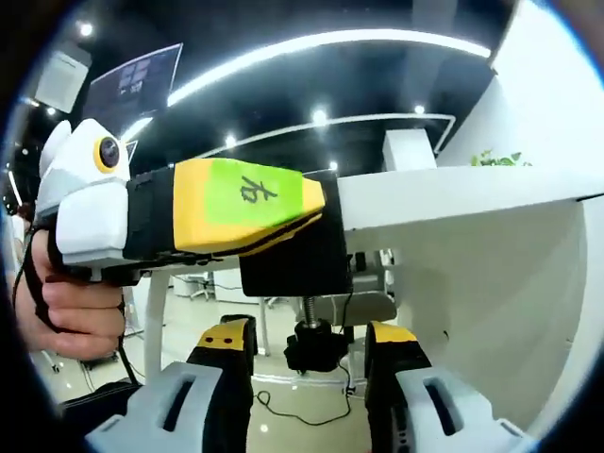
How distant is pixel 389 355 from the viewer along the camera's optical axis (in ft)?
0.21

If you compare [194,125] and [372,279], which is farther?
[194,125]

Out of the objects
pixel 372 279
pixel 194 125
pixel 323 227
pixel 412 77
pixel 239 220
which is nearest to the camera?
pixel 239 220

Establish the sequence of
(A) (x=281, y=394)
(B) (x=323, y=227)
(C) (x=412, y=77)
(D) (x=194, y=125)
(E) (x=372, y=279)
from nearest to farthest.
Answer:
(B) (x=323, y=227)
(A) (x=281, y=394)
(E) (x=372, y=279)
(C) (x=412, y=77)
(D) (x=194, y=125)

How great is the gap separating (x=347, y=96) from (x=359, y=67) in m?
0.56

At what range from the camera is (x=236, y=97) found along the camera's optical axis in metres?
2.26

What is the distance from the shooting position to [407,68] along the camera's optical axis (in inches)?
72.98

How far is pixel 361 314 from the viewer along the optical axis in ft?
2.75

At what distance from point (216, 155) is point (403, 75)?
3537 millimetres

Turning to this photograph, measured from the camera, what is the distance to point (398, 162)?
111.16 inches

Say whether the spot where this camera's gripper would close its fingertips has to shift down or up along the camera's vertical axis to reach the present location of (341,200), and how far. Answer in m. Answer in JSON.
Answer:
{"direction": "up", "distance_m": 0.066}

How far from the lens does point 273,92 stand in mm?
2297

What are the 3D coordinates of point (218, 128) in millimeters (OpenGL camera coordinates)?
(-1540, 1638, -2776)

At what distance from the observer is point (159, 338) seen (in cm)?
36.3

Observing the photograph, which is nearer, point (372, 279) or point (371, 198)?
point (371, 198)

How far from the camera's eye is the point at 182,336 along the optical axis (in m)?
1.36

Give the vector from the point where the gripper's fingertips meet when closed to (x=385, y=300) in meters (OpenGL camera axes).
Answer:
(0.363, -0.314, -0.779)

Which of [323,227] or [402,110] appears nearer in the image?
[323,227]

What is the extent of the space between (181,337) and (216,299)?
50.13 inches

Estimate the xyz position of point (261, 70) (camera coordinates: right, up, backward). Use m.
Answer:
(-0.622, 1.989, -1.894)

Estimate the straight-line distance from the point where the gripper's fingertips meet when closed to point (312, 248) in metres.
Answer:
0.07

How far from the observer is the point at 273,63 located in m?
1.82

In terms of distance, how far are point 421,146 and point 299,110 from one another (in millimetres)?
2083

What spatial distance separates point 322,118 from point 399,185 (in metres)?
3.33

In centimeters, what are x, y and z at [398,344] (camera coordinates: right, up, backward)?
(3.9, -5.2, -7.1)

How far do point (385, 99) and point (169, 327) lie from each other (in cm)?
415.5

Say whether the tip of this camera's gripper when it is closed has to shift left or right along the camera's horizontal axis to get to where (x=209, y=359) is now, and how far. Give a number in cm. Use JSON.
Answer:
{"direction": "left", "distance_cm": 5.3}
